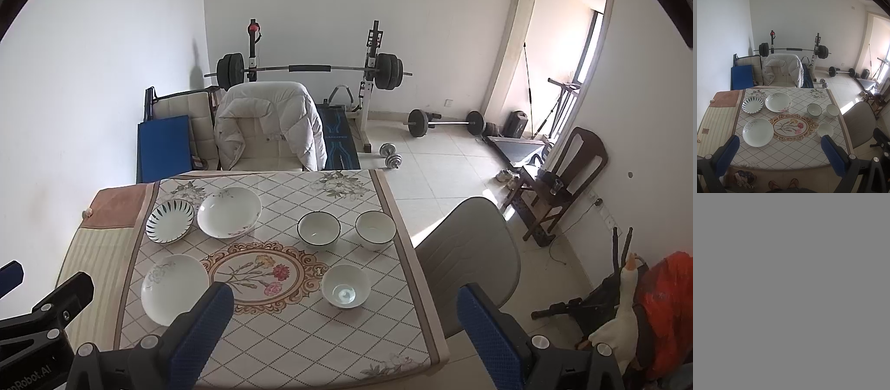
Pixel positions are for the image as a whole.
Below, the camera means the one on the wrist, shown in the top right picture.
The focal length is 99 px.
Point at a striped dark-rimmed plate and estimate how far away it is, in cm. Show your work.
Position in the image: (753, 104)
Endpoints: (742, 109), (763, 100)
Apparent size = √((763 − 742)² + (109 − 100)²) = 23 px
Real size ≈ 17.7 cm
Depth = focal length × real size / apparent size = 99 × 17.7 / 23 = 76.2 cm
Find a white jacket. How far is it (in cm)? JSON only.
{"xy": [782, 69], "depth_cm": 127.6}
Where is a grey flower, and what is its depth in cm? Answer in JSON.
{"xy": [757, 132], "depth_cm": 59.4}
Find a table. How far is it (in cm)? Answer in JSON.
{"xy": [779, 156], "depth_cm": 49.0}
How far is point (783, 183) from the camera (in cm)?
89.3
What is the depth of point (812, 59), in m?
2.114
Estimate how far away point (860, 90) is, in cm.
200.6
